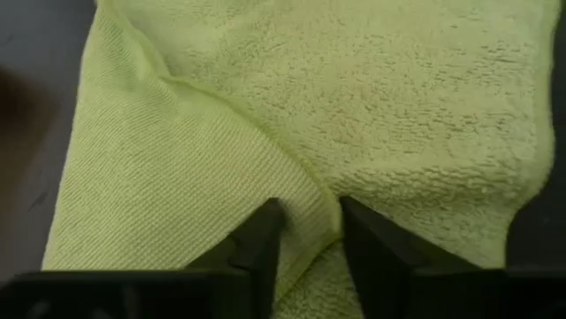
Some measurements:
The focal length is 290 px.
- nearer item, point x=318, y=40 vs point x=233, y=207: Point x=233, y=207.
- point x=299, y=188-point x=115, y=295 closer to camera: Point x=115, y=295.
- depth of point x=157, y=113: 13.7 cm.
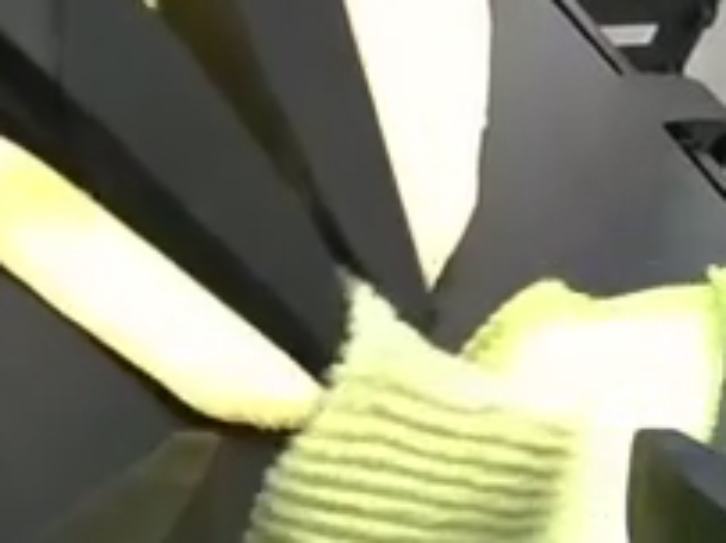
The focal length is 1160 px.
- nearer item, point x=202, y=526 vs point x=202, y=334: Point x=202, y=526.
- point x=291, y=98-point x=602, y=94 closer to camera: Point x=291, y=98.
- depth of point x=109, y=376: 25.3 cm.
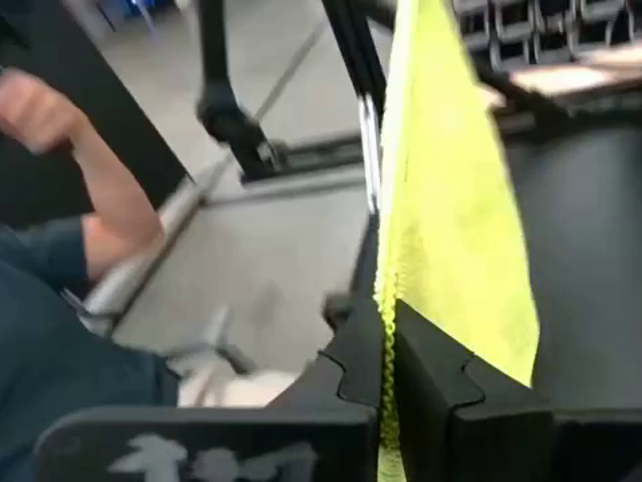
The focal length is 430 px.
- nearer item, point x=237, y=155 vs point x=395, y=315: Point x=395, y=315.
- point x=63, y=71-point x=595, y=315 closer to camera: Point x=595, y=315.
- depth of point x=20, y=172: 197.4 cm.
